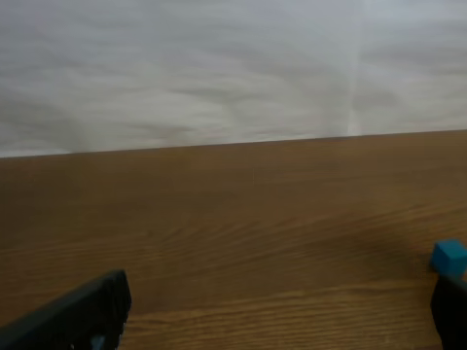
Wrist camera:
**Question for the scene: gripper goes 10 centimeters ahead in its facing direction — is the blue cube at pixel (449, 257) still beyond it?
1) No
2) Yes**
2) Yes

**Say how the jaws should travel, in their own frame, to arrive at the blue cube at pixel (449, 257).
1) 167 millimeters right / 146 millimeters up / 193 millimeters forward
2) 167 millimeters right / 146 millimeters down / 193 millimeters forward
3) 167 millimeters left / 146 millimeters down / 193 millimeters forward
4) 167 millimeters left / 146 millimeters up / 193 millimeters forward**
2) 167 millimeters right / 146 millimeters down / 193 millimeters forward

